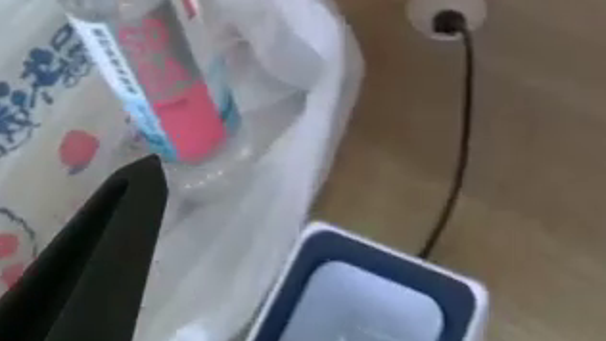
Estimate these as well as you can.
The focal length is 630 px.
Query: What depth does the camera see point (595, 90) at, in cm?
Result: approximately 41.5 centimeters
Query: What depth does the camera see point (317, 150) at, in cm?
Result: approximately 35.5 centimeters
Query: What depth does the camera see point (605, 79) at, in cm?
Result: approximately 41.9 centimeters
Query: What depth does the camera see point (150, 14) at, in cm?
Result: approximately 28.5 centimeters
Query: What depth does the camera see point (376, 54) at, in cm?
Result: approximately 46.1 centimeters
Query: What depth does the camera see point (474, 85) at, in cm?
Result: approximately 43.0 centimeters
